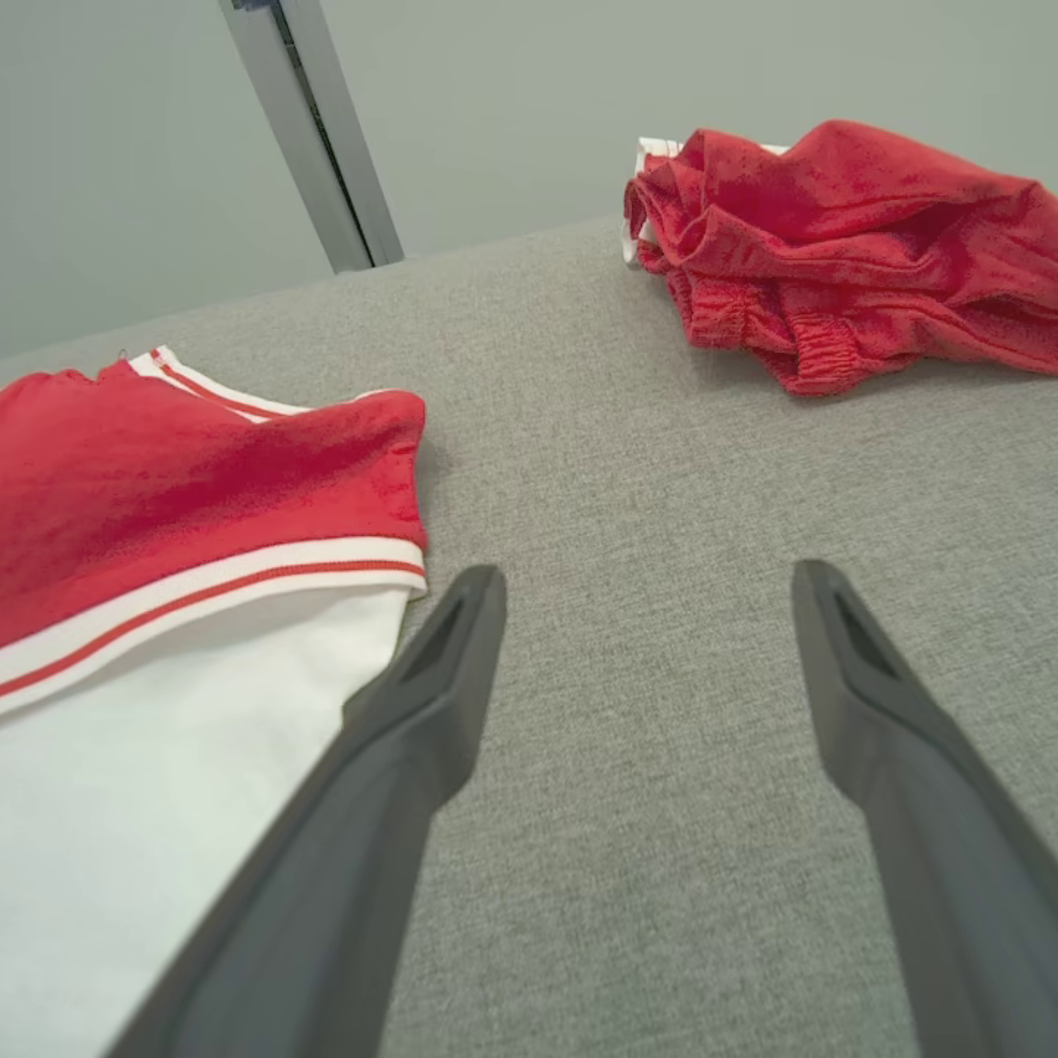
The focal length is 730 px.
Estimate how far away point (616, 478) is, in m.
0.232
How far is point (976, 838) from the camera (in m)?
0.066
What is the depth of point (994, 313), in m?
0.242
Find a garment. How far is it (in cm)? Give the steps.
Position in the image: (854, 254)
Endpoints: (883, 132), (899, 369)
Size in the image = √((899 − 883)² + (369 − 132)²) = 238 px
Actual size ≈ 7.4 cm
Distance = focal length × actual size / size in the image = 730 × 7.4 / 238 = 22.7 cm
